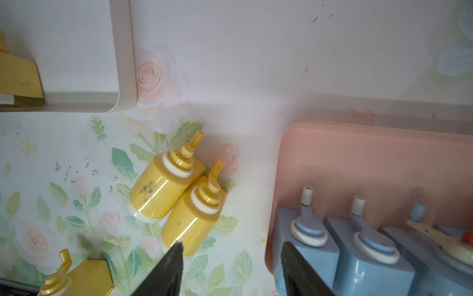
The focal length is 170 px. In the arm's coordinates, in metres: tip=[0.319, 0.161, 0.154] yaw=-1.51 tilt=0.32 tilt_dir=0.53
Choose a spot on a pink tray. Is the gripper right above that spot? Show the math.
Pink tray: at (399, 168)
Where the gripper would land: (248, 173)
Gap right in the image ≈ 0.186 m
Gap up in the image ≈ 0.016 m
Image right, in the arm's axes = (cos(yaw), sin(yaw)) = (cos(-1.51), sin(-1.51)) = (0.061, -0.998)
Image up, in the arm's axes = (-sin(yaw), cos(yaw)) = (0.998, 0.061)
Move = gap right × image right + gap up × image up = 0.186 × (0.061, -0.998) + 0.016 × (0.998, 0.061) = (0.027, -0.185) m
Target = tip + move = (0.319, 0.161) + (0.027, -0.185) = (0.346, -0.024) m
Length of the move = √(0.027² + (-0.185)²) = 0.187 m
Lined up (within 0.02 m)? 0.187 ≥ 0.02, so no
